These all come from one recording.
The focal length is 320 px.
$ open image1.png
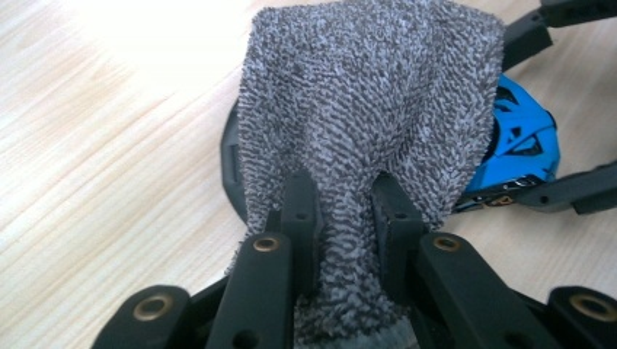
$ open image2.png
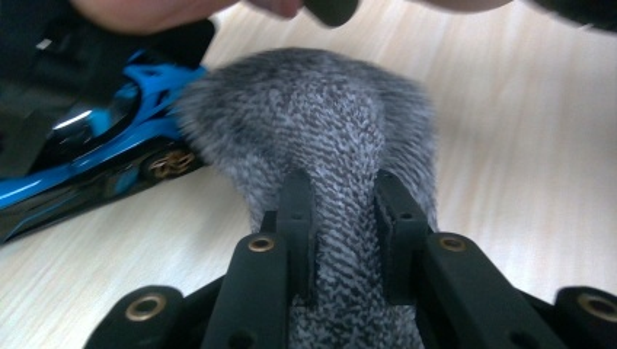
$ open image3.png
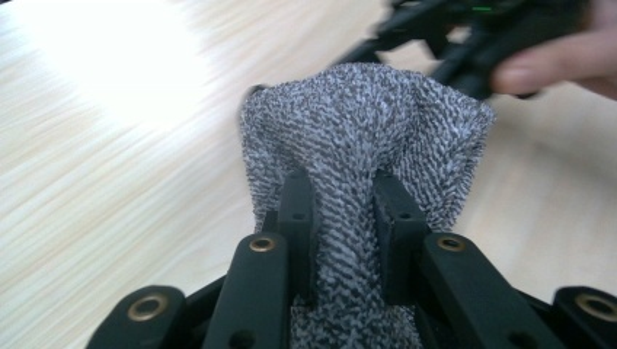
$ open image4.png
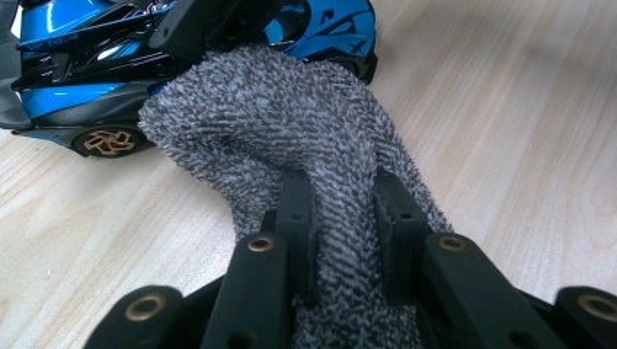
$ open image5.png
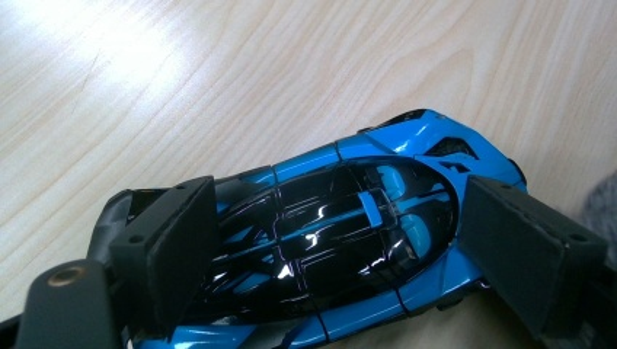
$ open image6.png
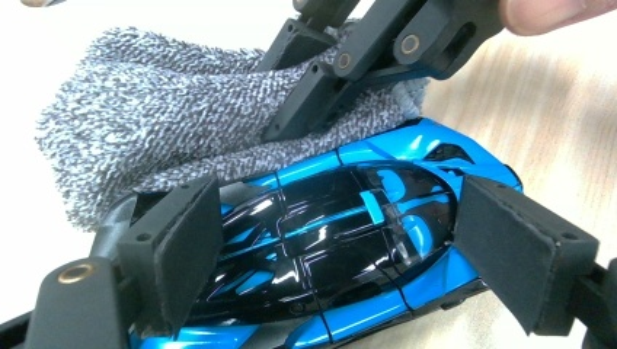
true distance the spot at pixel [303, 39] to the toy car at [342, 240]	7.6cm
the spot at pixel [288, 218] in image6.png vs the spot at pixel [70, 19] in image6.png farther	the spot at pixel [70, 19] in image6.png
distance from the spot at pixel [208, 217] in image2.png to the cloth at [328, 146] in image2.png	7.1cm
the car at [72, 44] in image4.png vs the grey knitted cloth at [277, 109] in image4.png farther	the car
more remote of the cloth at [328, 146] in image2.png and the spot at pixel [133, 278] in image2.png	the spot at pixel [133, 278] in image2.png
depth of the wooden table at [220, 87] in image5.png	16.4cm
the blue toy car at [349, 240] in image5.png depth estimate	9.5cm
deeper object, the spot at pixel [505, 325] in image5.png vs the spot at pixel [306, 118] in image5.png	the spot at pixel [306, 118] in image5.png
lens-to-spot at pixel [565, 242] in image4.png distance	12.0cm
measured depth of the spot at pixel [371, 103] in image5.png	15.4cm
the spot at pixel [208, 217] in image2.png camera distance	13.0cm
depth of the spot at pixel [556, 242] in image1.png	14.0cm
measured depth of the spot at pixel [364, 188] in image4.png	8.0cm
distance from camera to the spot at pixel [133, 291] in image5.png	6.1cm
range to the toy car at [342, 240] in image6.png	9.2cm
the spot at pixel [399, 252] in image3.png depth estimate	7.1cm
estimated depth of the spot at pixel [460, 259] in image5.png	9.9cm
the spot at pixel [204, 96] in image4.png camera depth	8.3cm
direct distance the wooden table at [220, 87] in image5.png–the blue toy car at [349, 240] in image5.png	11.2cm
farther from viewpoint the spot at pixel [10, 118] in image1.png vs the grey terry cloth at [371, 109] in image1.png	the spot at pixel [10, 118] in image1.png
